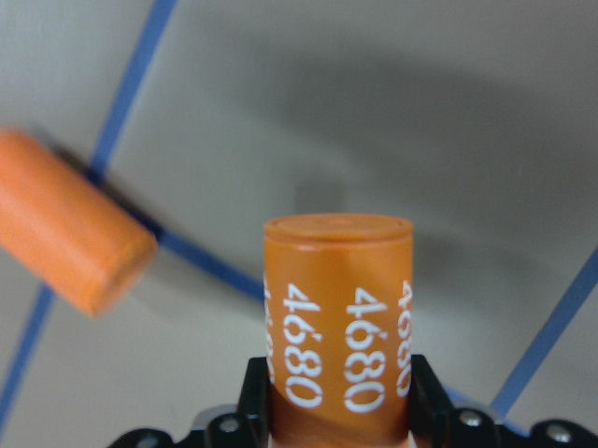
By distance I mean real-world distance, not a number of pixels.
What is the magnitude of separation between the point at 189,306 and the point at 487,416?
153mm

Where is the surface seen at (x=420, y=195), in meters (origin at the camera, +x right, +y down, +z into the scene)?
(0.054, -0.014, 0.199)

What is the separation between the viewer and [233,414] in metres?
0.115

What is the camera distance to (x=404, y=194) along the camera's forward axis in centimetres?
19.9

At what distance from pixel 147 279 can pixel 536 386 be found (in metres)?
0.199

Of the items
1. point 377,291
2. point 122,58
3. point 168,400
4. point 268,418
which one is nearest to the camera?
point 377,291

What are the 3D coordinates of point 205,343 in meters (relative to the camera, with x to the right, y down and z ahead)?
(-0.049, 0.060, 0.221)

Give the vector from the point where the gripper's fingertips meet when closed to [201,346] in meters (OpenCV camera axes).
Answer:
(-0.064, 0.004, 0.061)

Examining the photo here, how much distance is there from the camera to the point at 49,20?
8.22 inches

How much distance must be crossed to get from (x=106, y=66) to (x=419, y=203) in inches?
6.41

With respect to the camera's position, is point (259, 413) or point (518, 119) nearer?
point (259, 413)

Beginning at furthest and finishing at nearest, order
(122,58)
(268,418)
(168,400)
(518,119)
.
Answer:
(168,400), (122,58), (518,119), (268,418)

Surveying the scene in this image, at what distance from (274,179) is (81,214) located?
0.290 feet

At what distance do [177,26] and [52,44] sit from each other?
0.065 meters

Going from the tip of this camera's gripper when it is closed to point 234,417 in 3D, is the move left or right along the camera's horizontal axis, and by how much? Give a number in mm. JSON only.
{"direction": "left", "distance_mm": 30}

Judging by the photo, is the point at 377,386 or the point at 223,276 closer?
the point at 377,386

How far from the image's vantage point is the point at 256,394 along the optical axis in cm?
12.9

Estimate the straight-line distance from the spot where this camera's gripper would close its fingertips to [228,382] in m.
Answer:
0.082

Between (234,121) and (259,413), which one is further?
(234,121)

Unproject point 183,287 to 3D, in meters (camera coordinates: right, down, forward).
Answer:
(-0.060, 0.032, 0.221)

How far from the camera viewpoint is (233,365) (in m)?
0.220

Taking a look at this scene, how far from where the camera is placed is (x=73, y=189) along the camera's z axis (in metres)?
0.200

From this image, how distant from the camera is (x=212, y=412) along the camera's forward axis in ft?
0.391

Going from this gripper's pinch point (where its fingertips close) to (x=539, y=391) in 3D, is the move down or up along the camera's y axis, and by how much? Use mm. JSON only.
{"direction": "down", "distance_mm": 22}

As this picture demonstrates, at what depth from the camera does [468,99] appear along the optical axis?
7.38 inches

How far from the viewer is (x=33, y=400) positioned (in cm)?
24.7

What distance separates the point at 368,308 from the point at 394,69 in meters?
0.119
